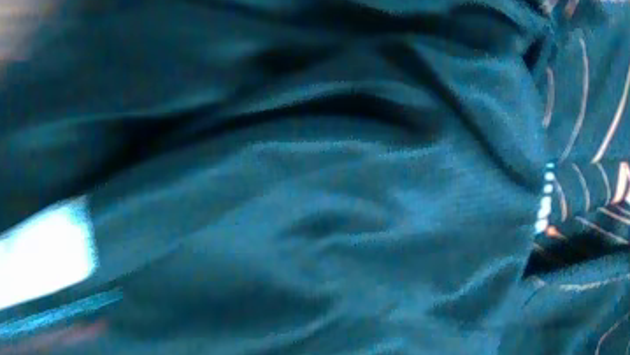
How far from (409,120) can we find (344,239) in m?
0.04

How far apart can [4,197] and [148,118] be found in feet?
0.15

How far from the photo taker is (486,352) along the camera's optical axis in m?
0.19

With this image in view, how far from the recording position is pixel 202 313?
17.1 cm

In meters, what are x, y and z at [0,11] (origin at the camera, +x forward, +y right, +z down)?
(0.162, -0.085, -0.045)

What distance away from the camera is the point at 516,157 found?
166 mm

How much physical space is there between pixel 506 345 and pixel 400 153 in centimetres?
8.3

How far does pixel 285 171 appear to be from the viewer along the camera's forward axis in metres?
0.16

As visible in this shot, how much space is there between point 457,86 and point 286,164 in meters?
0.05

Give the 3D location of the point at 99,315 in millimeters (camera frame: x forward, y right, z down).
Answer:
(173, -65, 42)

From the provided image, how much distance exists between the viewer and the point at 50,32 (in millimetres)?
163

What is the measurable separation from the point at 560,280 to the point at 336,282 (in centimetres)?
7.7

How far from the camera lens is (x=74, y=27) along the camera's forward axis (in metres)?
0.16

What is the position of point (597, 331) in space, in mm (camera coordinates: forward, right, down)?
(191, 99, 54)

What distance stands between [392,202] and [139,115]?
0.241 feet

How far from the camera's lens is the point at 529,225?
174 millimetres

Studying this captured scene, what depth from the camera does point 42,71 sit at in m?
0.16

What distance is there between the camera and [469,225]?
0.17 metres
